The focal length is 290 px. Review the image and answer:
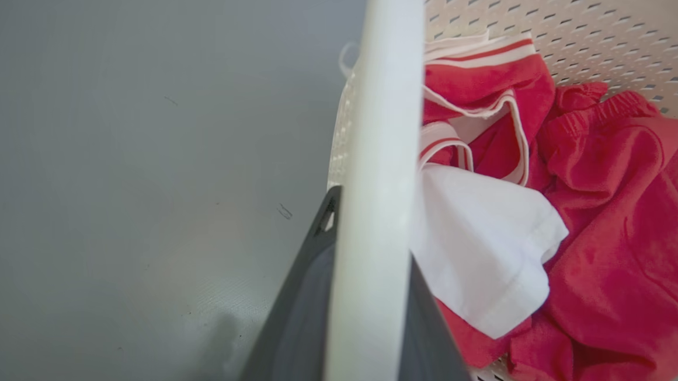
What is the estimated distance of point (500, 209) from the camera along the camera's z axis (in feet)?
0.475

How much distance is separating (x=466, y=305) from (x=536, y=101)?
0.118 m

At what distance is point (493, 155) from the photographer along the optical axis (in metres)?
0.182

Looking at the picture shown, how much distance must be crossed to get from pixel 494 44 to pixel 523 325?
149mm

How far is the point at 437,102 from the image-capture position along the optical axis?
151 mm

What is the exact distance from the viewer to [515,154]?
16.9 cm

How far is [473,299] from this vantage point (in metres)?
0.138

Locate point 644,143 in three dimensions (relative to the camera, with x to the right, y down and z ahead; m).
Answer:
(0.164, -0.025, 0.141)

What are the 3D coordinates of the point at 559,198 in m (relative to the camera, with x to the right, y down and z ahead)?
(0.124, 0.005, 0.156)

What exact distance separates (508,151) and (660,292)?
102 millimetres

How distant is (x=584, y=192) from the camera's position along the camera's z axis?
150mm

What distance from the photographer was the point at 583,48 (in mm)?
161

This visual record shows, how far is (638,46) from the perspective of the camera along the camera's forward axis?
151mm

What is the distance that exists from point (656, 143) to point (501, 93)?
0.085 metres

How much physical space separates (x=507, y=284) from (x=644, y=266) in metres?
0.086

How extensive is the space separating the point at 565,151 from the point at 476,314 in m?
0.106

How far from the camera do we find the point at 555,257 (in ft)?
0.496

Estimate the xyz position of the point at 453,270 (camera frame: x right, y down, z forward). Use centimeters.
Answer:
(5.5, 3.9, 13.9)
